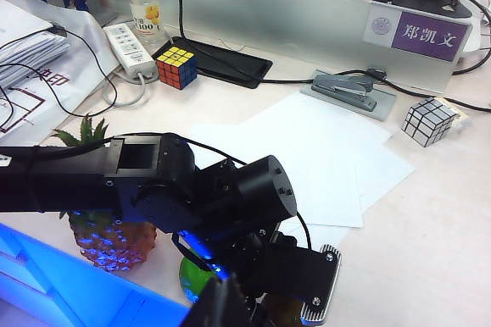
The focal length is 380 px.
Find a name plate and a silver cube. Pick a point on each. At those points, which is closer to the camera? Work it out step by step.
Name plate: pixel (419, 34), depth ≈ 75.3 cm
Silver cube: pixel (429, 119), depth ≈ 68.4 cm
Compare the depths: 68.4 < 75.3
Answer: silver cube
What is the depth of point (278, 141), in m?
0.715
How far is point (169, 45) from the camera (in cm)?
92.6
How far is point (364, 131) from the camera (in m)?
0.737
